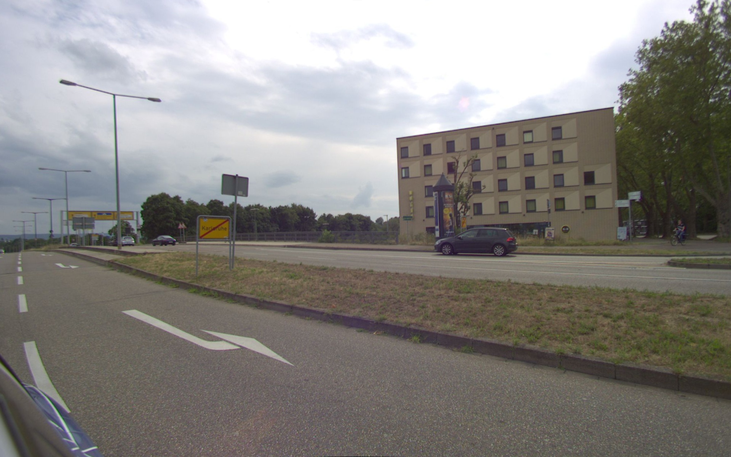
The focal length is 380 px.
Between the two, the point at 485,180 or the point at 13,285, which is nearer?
the point at 13,285

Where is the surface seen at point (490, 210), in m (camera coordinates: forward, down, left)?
(48.00, -2.06, -16.51)

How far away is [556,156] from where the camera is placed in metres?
45.3

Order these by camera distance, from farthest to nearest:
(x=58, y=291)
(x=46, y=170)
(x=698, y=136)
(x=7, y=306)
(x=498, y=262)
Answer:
(x=46, y=170), (x=698, y=136), (x=498, y=262), (x=58, y=291), (x=7, y=306)

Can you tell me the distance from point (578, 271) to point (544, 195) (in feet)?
125

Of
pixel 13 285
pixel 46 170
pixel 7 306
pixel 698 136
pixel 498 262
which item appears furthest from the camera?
pixel 46 170

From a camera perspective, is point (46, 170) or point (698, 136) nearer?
point (698, 136)

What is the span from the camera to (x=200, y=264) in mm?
14316

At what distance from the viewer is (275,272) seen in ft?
35.8

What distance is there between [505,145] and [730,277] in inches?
1599

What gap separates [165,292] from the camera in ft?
31.7

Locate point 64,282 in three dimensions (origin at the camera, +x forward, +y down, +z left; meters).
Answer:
(12.35, 1.73, 9.60)

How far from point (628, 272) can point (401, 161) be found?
4306 centimetres

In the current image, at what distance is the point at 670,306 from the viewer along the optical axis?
5.29 m

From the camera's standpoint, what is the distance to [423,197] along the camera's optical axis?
51.4m

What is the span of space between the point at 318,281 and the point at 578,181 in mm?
44354

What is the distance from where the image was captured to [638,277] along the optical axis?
9.39 metres

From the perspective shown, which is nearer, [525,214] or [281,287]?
[281,287]

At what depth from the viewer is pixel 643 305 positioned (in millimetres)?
5481

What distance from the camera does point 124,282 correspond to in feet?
39.6

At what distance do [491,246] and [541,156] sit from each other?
32.2 m

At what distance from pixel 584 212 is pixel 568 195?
2.58m

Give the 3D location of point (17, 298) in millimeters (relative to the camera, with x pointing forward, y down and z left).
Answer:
(9189, 1675, 8282)
